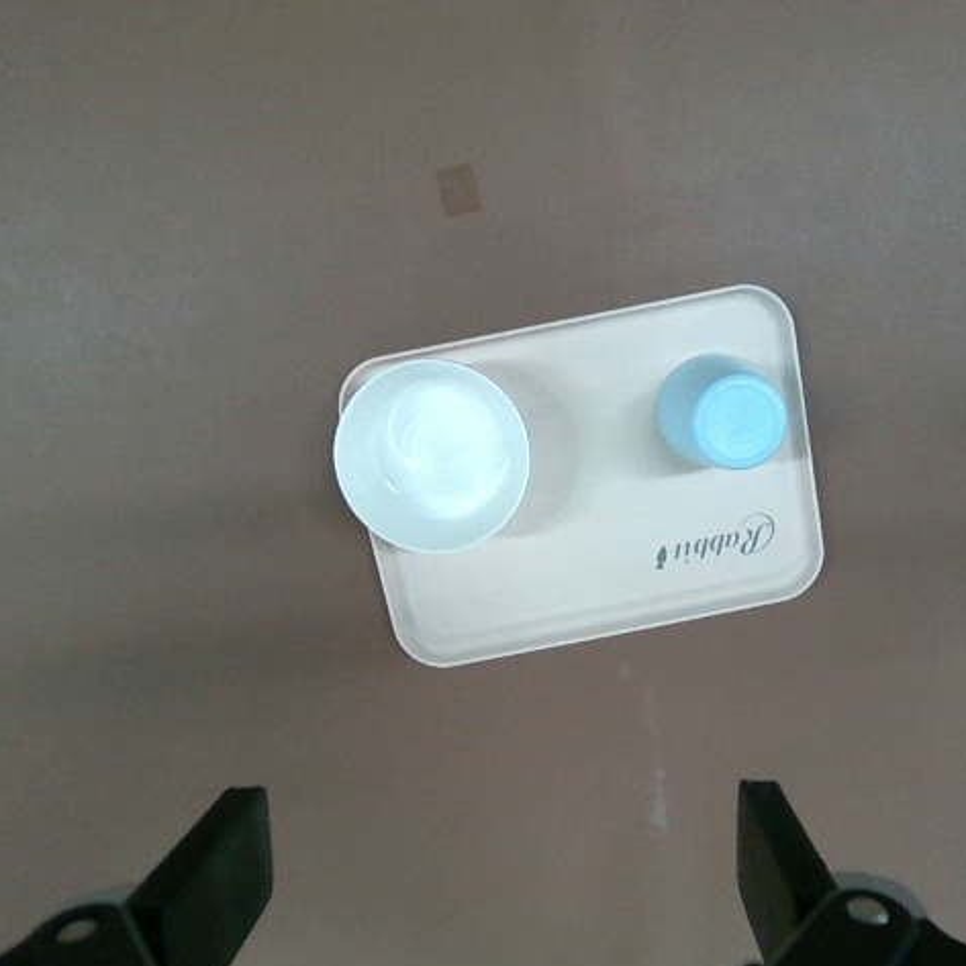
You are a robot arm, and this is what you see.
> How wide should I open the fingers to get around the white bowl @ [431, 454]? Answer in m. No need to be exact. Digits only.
0.12
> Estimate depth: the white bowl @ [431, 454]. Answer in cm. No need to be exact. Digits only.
52
